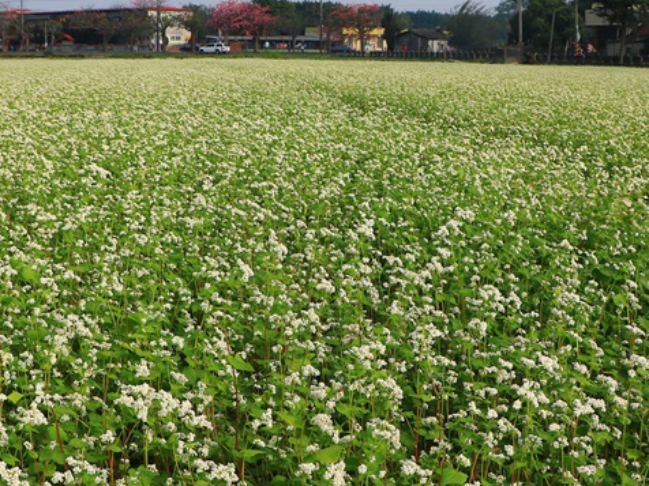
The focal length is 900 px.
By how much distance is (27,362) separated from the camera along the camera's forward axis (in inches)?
244

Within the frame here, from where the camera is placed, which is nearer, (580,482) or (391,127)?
(580,482)

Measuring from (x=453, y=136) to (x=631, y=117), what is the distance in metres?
6.27

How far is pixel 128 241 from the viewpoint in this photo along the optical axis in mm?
9610

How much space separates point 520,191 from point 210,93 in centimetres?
1815

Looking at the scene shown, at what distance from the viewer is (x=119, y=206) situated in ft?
37.4

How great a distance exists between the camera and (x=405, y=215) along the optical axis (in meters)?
11.4

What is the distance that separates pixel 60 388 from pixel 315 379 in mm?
1782

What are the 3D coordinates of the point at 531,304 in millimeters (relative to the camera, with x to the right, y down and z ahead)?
(1903, 567, 8334)

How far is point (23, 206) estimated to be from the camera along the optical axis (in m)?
11.6

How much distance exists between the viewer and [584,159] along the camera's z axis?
16.6 meters

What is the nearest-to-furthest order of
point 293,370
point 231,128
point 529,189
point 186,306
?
point 293,370 → point 186,306 → point 529,189 → point 231,128

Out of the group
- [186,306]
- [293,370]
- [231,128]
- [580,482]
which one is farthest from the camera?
[231,128]

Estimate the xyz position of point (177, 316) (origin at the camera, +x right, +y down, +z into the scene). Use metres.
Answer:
(-1.27, 0.64, 7.74)

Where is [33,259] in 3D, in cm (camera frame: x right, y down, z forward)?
(-293, 17, 901)

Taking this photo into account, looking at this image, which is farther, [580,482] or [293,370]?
[293,370]

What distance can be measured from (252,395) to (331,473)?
1.88 m

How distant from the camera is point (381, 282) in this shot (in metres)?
9.01

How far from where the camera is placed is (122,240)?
9921 millimetres

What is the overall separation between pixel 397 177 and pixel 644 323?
6455 millimetres

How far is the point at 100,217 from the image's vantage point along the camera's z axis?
10787 mm

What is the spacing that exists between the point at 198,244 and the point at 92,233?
123 centimetres

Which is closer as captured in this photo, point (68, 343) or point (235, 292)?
point (68, 343)
